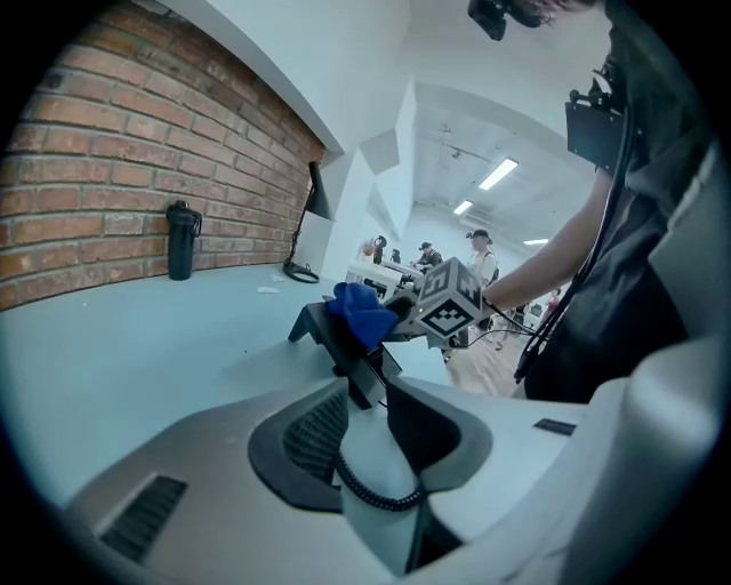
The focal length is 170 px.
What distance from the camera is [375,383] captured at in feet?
0.885

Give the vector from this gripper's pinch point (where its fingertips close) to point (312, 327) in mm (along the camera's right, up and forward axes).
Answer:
(-95, -6, 160)

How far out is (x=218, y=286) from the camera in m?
0.410

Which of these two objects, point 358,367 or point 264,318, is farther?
point 264,318

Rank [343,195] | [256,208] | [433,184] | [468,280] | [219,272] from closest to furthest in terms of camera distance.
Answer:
1. [468,280]
2. [219,272]
3. [256,208]
4. [343,195]
5. [433,184]

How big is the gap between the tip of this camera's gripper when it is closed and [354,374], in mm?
159

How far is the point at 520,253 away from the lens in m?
4.107

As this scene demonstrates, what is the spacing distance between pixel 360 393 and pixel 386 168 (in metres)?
1.295

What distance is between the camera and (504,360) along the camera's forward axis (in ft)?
8.080

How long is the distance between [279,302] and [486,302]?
0.486m

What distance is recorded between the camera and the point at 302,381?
0.242 m

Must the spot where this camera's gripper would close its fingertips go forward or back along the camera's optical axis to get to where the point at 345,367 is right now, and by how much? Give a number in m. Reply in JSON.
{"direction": "forward", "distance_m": 0.135}

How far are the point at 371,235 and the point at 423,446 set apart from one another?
8.399ft

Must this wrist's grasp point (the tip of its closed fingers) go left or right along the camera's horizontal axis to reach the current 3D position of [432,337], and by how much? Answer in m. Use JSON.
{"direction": "right", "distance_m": 0.092}

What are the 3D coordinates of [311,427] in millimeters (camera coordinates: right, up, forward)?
(-27, -67, 69)

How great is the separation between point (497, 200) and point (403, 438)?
5087 mm

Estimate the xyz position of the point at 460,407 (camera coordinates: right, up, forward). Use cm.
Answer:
(4.2, -5.2, 6.3)

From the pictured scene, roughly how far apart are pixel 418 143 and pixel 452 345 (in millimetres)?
3706

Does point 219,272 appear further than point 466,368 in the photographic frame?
No

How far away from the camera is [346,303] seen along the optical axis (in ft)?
0.976

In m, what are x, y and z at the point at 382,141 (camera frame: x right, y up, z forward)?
(0.088, 0.822, 0.766)

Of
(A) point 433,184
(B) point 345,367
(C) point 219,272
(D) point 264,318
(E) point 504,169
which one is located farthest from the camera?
(A) point 433,184

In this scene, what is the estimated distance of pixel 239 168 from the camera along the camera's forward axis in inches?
17.10

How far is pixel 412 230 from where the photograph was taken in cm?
464.5

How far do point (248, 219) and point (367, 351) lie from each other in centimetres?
65.9

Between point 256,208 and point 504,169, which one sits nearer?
point 256,208

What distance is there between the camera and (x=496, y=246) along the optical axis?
4231mm
